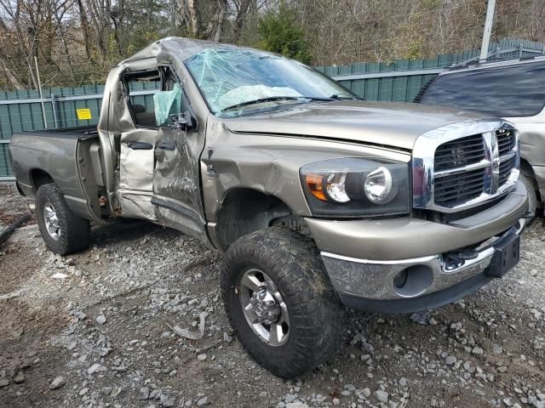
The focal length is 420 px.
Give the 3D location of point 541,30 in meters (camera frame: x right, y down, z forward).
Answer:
(9.94, -6.45, 15.41)

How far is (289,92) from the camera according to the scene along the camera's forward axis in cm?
322

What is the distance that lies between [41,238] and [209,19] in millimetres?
11744

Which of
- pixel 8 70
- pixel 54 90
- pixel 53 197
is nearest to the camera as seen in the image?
pixel 53 197

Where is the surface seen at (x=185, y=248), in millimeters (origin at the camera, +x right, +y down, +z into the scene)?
(-990, 507, 4723)

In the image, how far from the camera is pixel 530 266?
3965 millimetres

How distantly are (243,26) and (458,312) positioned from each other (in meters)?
16.0

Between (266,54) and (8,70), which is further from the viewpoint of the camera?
(8,70)

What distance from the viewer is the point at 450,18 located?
13609 millimetres

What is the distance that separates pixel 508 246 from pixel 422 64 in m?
6.79

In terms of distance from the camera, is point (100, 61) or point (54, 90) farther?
point (100, 61)

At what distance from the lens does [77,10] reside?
16.4 m

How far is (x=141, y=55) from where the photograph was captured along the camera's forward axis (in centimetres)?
367

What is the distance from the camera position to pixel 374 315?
3182 mm

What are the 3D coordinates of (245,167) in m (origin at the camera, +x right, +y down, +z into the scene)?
(-0.16, -0.22, 2.51)

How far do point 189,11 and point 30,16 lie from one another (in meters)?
6.88

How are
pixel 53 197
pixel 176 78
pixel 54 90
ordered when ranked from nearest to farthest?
pixel 176 78, pixel 53 197, pixel 54 90

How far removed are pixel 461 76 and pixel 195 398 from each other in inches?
194

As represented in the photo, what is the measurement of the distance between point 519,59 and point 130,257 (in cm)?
503

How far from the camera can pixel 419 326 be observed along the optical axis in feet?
9.90

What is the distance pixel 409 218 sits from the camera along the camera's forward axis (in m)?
2.08

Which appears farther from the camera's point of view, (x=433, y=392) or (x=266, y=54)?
(x=266, y=54)

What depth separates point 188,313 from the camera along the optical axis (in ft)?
11.1
